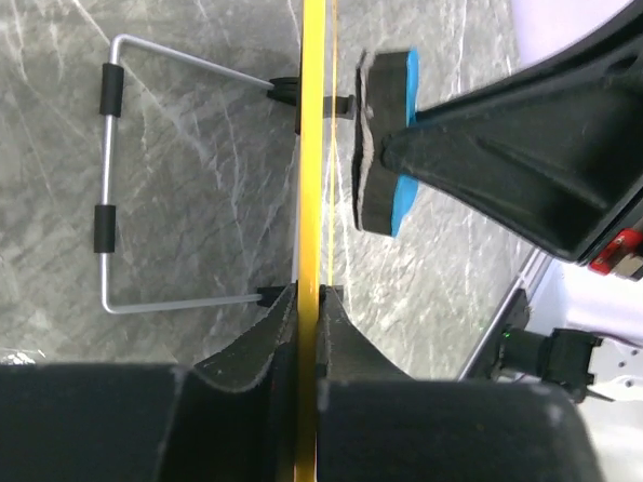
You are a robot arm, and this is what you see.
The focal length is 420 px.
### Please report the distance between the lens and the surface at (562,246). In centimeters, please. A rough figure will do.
~15 centimeters.

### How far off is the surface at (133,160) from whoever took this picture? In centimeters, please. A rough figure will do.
~24 centimeters.

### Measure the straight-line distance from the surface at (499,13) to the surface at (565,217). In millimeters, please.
~499 millimeters.

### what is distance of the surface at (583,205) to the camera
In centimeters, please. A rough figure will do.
~15 centimeters.

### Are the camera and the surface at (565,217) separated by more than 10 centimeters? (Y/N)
Y.

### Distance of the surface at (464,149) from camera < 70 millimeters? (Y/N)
N.

